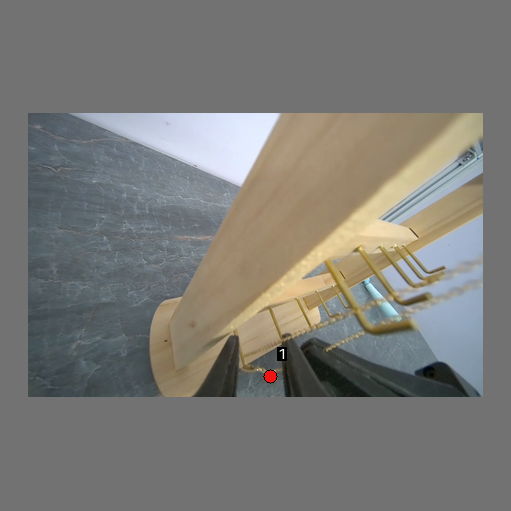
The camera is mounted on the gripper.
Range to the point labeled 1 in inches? 7.6 inches
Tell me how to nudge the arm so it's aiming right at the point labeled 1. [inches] 0.6 inches to the right and 4.9 inches down
